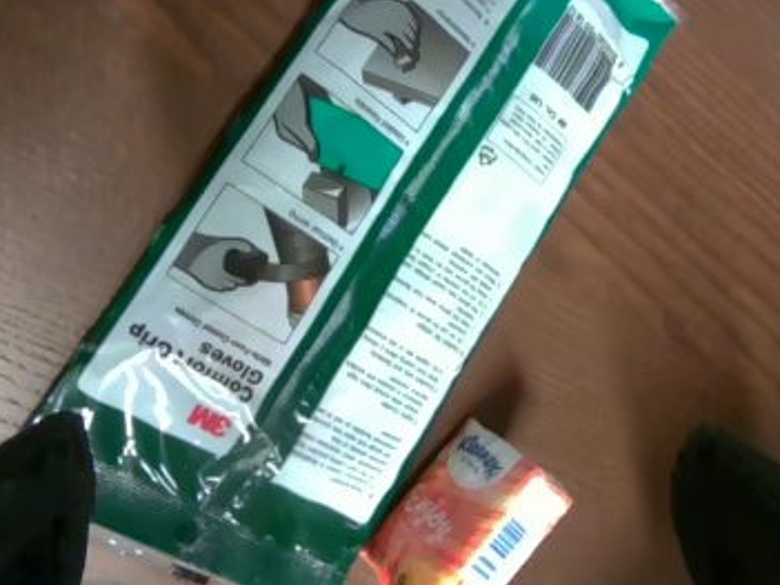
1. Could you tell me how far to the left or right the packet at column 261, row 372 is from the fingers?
left 1.8 inches
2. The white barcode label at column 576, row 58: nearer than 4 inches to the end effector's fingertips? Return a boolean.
false
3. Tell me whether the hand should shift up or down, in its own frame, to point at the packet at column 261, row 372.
down
